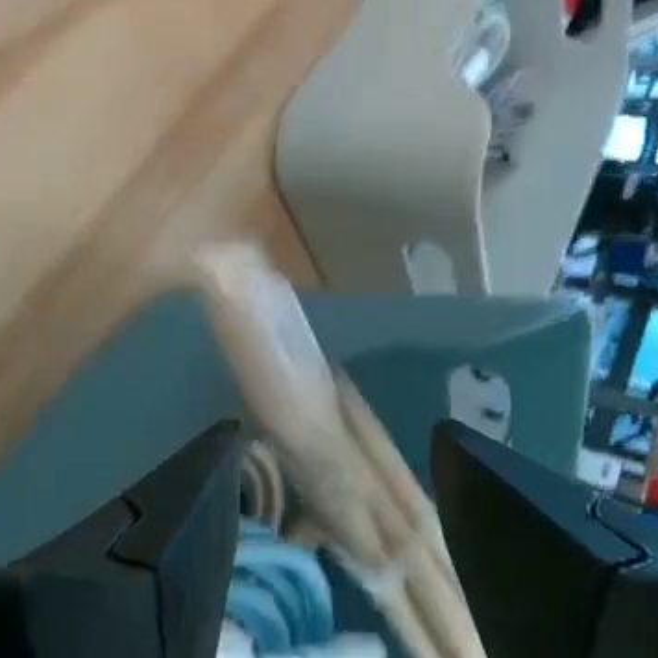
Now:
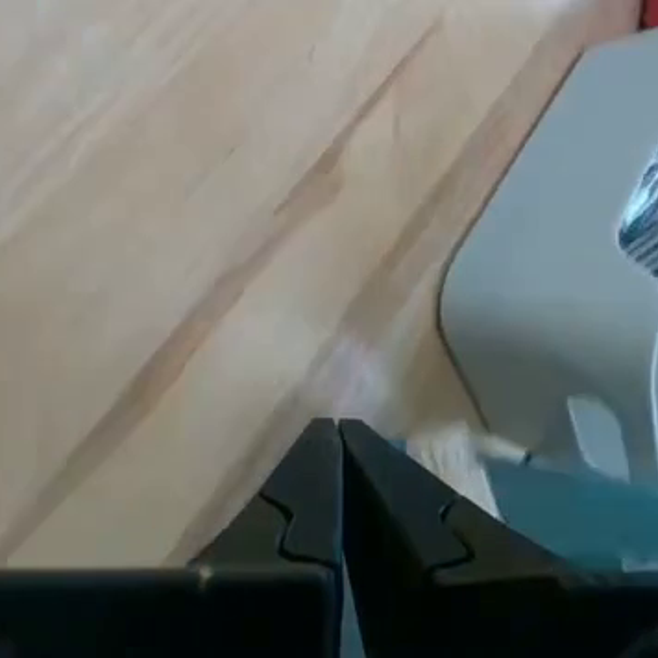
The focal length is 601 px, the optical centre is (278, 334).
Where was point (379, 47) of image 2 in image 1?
out of view
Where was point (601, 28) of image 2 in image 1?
out of view
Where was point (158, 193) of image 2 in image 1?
out of view
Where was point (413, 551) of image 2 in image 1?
on the gripper
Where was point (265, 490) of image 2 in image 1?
on the gripper
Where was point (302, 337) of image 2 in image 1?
[103, 153]
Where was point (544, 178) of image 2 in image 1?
[381, 22]
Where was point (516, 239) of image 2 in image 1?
[351, 79]
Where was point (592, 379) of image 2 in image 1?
[423, 215]
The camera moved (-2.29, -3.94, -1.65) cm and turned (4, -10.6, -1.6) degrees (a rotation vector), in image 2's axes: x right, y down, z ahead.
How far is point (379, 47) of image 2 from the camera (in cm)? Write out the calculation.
Match in image 1: out of view, so can't triangulate
Depth by eye ≈ 18.7 cm
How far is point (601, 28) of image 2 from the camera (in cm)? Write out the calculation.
Match in image 1: out of view, so can't triangulate
Depth by eye ≈ 29.5 cm
